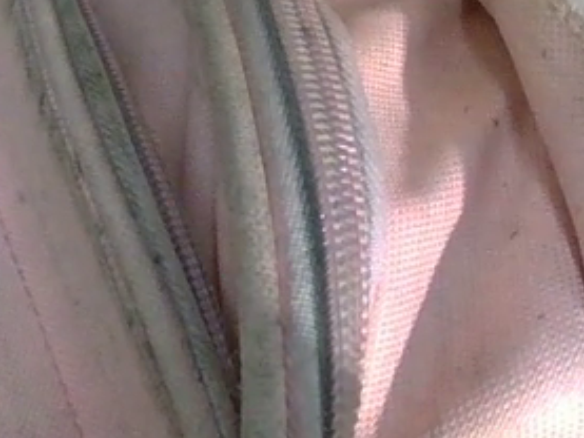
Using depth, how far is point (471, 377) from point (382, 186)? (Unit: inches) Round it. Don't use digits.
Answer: One inch.
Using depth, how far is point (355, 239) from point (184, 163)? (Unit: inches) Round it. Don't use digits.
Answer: One inch.
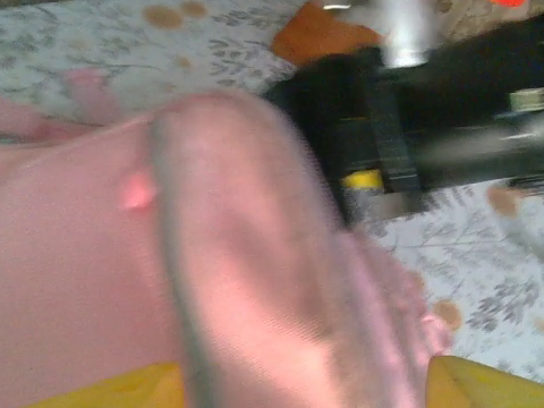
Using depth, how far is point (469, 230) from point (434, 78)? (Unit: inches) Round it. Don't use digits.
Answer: Twelve inches.
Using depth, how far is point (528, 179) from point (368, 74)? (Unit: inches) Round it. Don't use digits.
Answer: Three inches.
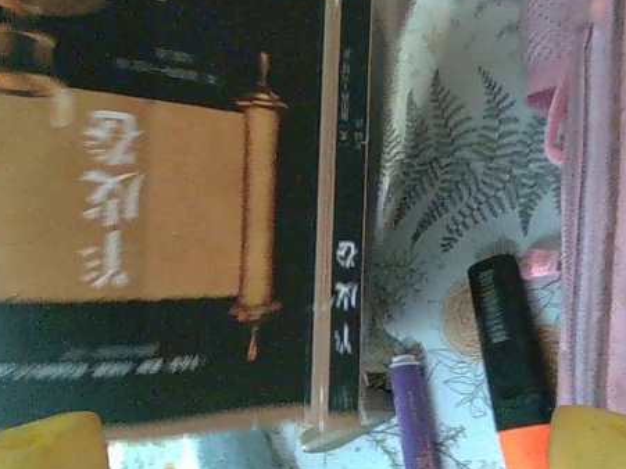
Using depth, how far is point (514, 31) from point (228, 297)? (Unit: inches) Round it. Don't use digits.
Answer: Eight inches.
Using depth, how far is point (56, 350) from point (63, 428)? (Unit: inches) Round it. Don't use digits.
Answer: Three inches.
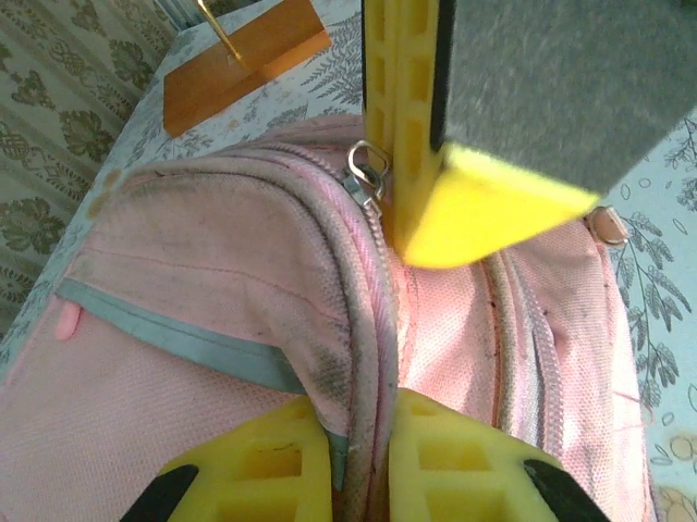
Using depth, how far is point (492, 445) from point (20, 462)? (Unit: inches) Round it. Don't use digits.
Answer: Eight inches.
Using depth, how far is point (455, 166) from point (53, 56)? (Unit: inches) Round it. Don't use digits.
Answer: Twenty-five inches.
